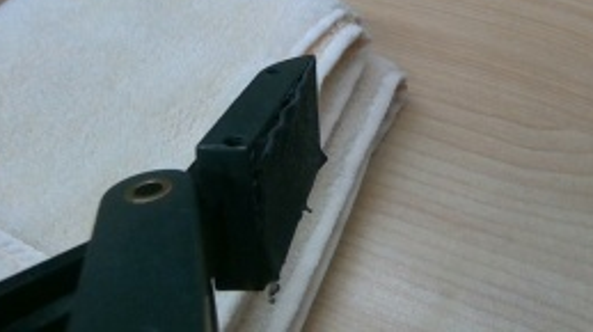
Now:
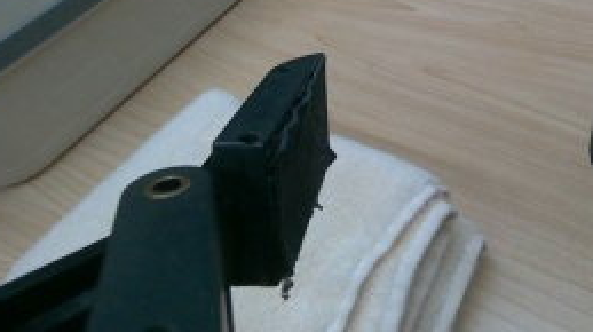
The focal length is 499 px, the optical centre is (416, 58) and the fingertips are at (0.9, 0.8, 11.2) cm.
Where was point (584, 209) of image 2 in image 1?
[510, 51]
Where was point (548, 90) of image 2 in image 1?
out of view
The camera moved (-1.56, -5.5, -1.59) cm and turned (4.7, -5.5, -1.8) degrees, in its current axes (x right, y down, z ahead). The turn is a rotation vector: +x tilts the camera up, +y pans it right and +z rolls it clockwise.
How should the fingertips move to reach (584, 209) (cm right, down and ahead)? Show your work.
Match in image 1: (510, 51)
Lens distortion: small
Without the rotation = (510, 51) rotated by (-4.7, 5.5, 1.8) degrees = (561, 96)
Parallax in y = 96 - 209 = -113 px
Pixels from centre = 96 - 58 = 38 px
Depth = (focal length * move down - pixels from centre * move ahead) / parallax = (499 * (-5.5) - 38 * (-1.59)) / (-113) = (-2744.5 - (-60.42)) / (-113) = -2684.08 / (-113) = 23.8 cm
Right of the camera = (x - centre x) * depth / focal length = (584 - 416) * 23.8 / 499 = 8.0 cm
Down from the camera = (y - centre y) * depth / focal length = (209 - 58) * 23.8 / 499 = 7.2 cm
From the fingertips = (right, down, depth) - fingertips = (8.0, 7.2, 23.8) - (0.9, 0.8, 11.2) = (7.1, 6.4, 12.6) cm
Between the fingers? no
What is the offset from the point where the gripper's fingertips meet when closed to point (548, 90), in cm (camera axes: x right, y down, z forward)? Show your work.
Match in image 1: out of view, so can't triangulate
Depth by eye ~ 29.2 cm
Right of the camera = (x - centre x) * depth / focal length = (548 - 416) * 29.2 / 499 = 7.7 cm
Down from the camera = (y - centre y) * depth / focal length = (90 - 58) * 29.2 / 499 = 1.9 cm
From the fingertips = (right, down, depth) - fingertips = (7.7, 1.9, 29.2) - (0.9, 0.8, 11.2) = (6.8, 1.1, 18.0) cm
Between the fingers? no
